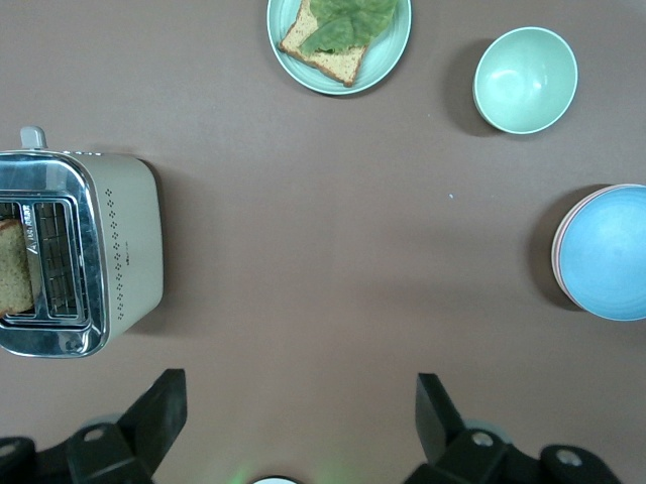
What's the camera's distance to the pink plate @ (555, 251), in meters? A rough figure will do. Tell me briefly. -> From the viewpoint of this photo, the pink plate @ (555, 251) is 0.58 m away.
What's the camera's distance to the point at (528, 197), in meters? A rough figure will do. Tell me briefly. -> From the viewpoint of this photo, the point at (528, 197) is 0.59 m away.
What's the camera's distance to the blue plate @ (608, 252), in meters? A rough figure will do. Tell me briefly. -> From the viewpoint of this photo, the blue plate @ (608, 252) is 0.58 m away.
